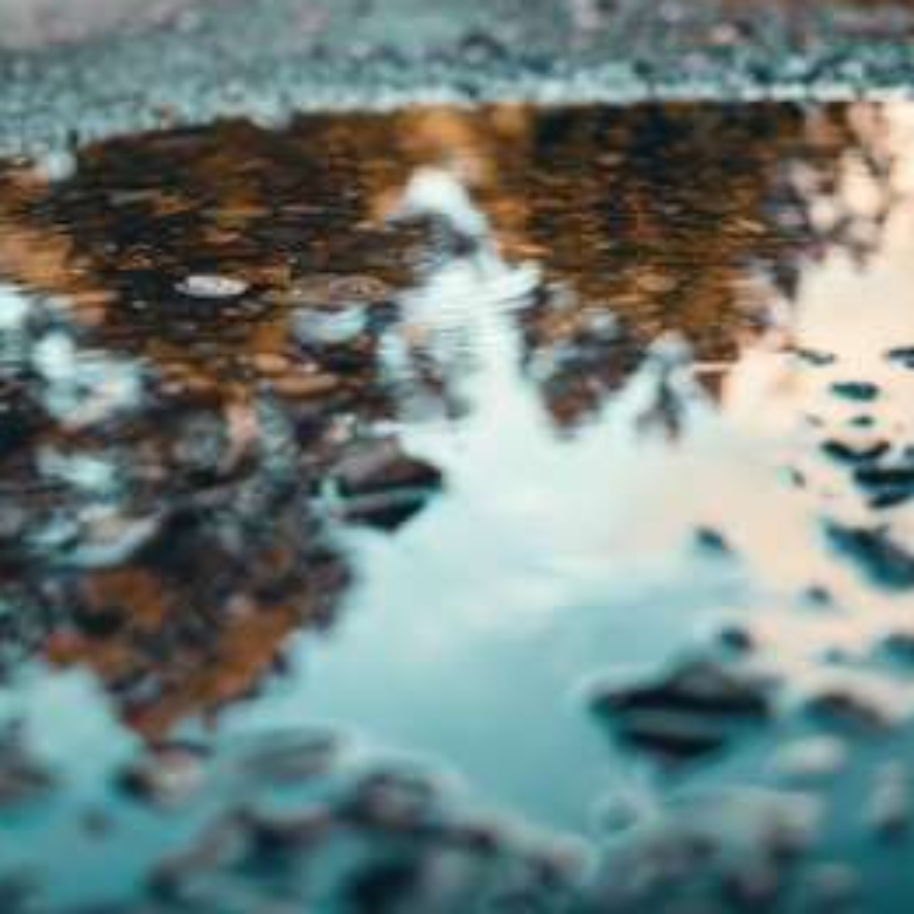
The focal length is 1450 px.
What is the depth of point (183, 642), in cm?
28.0
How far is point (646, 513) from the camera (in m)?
0.32
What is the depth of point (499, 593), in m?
0.29
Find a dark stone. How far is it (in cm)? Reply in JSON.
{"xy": [684, 709], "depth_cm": 25.8}
